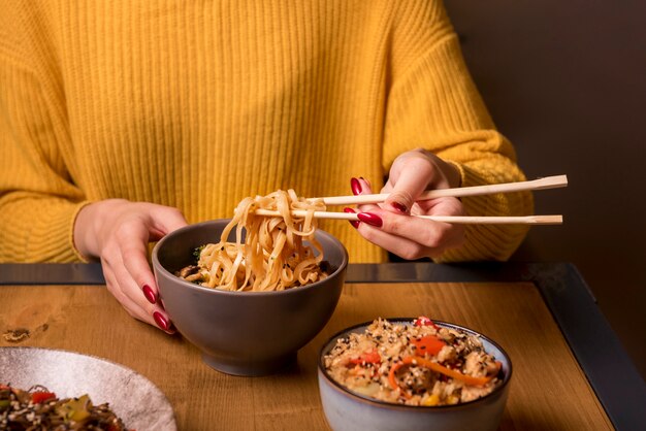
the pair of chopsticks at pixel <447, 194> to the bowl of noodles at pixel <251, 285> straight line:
15.8 cm
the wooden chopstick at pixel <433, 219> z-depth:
80.7 cm
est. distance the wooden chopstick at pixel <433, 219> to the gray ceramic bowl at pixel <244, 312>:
15.7 cm
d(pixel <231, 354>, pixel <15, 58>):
46.9 cm
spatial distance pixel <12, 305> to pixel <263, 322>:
24.2 cm
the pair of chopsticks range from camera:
82.8 cm
